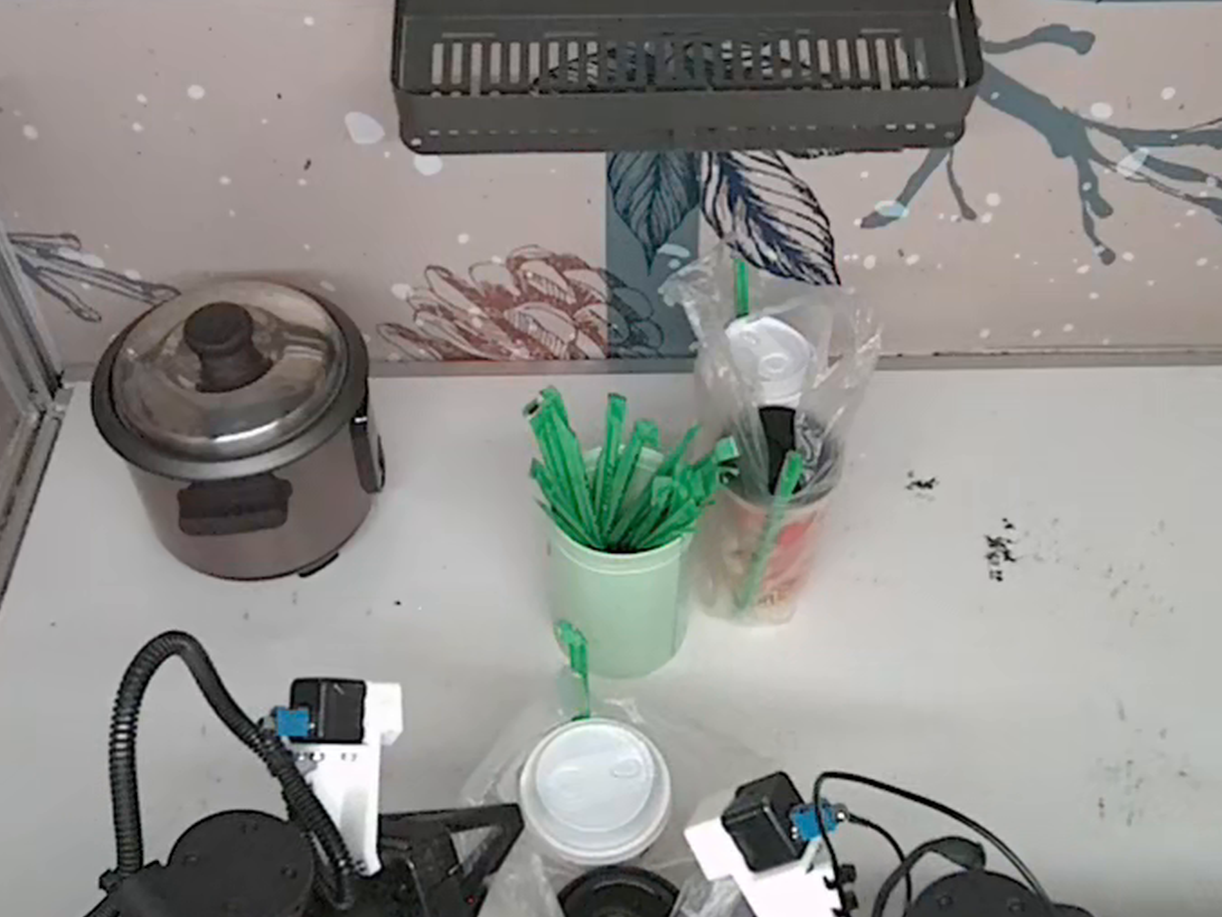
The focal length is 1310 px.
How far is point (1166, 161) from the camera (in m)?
1.122
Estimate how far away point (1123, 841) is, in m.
0.939
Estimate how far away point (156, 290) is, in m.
1.219
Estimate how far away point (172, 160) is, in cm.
111.0
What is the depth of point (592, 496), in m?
0.971
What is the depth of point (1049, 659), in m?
1.056
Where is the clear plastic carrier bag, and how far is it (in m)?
(783, 359), 0.992 m
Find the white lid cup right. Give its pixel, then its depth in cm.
(776, 353), 99.6 cm
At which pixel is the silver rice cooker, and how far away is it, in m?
(246, 431), 0.939 m
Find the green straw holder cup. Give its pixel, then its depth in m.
(637, 597), 0.964 m
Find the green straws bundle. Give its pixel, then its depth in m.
(628, 491), 0.980 m
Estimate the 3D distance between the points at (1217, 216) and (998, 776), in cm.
55.7
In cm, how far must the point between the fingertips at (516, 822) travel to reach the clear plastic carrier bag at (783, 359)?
43.7
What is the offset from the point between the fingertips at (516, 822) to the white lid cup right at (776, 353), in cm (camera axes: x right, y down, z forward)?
17.9, -27.9, 29.0
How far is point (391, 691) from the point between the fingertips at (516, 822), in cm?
11.5
